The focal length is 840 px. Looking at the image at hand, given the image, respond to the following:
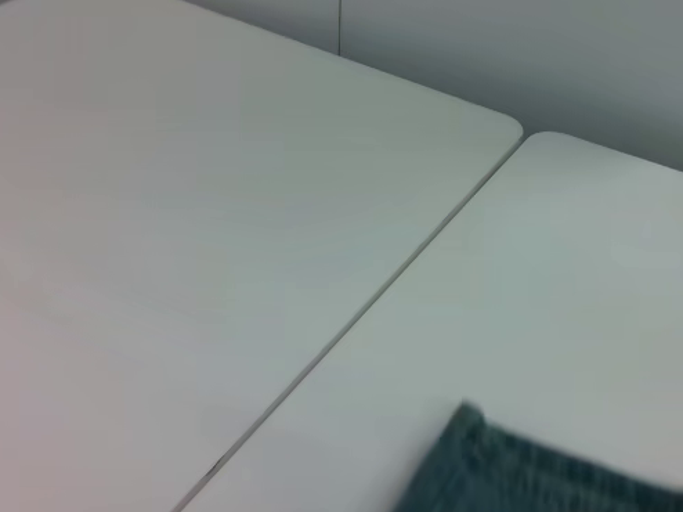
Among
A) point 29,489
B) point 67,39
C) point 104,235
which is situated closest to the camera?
point 29,489

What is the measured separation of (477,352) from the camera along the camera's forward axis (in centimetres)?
61.5

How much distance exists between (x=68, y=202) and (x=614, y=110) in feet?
1.775

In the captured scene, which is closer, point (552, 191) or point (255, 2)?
point (552, 191)

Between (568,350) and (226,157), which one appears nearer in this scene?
(568,350)

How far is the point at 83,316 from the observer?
63.4 centimetres

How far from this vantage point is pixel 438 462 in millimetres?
532

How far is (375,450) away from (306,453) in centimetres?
4.5

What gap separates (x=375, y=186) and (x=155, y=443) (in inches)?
12.80

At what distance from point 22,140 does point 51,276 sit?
20.3cm

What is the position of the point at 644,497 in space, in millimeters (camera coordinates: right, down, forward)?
(187, 149, 517)

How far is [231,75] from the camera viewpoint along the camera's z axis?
91.8 cm

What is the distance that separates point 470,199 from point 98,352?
0.349 m

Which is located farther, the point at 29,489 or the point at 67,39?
the point at 67,39

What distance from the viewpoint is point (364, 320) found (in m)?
0.637

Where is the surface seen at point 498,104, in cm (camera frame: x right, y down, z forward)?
(17.3, -16.8, 93.0)

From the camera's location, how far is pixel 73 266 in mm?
676

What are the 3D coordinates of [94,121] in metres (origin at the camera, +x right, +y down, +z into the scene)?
(-0.242, -0.132, 0.840)

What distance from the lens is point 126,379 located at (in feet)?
1.927

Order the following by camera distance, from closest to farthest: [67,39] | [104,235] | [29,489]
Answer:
[29,489], [104,235], [67,39]

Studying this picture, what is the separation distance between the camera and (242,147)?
0.812 m

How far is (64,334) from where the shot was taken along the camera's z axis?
24.36 inches

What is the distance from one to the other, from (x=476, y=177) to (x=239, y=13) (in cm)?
42.5
